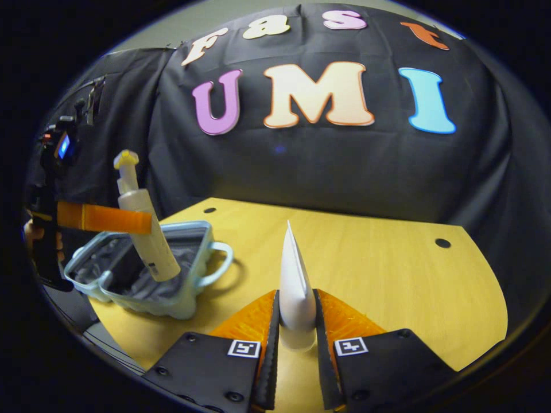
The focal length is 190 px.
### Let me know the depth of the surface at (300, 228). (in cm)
approximately 59.7 cm

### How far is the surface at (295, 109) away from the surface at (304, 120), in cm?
approximately 6.1 cm

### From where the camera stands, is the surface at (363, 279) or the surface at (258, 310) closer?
the surface at (258, 310)

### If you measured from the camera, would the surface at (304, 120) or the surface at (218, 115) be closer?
the surface at (304, 120)

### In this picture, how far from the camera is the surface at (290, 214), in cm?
approximately 70.1 cm

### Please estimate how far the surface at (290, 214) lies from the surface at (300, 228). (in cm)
approximately 11.6 cm

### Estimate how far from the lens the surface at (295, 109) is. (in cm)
approximately 57.5 cm

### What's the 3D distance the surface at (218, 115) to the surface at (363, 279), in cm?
approximately 87.3 cm

